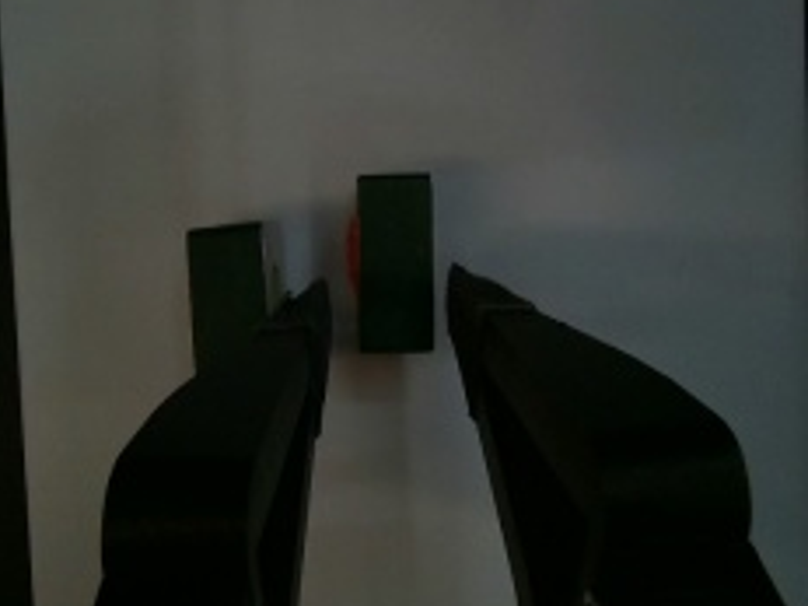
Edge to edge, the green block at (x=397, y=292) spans 0.020 m.
